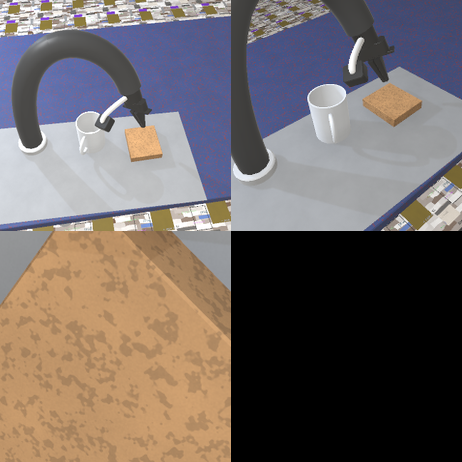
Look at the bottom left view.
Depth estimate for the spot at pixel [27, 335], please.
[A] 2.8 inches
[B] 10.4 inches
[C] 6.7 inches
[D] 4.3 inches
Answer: [C] 6.7 inches
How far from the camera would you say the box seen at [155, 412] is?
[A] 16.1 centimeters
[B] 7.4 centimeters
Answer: [A] 16.1 centimeters
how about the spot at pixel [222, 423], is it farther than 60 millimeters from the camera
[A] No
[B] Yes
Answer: [B] Yes
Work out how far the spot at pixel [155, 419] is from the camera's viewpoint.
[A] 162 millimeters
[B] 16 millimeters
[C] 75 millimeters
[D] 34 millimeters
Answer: [A] 162 millimeters
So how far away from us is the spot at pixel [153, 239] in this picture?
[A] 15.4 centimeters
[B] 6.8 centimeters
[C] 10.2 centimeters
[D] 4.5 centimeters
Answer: [A] 15.4 centimeters
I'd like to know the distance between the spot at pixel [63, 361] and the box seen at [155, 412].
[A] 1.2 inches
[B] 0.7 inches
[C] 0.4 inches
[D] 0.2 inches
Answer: [A] 1.2 inches
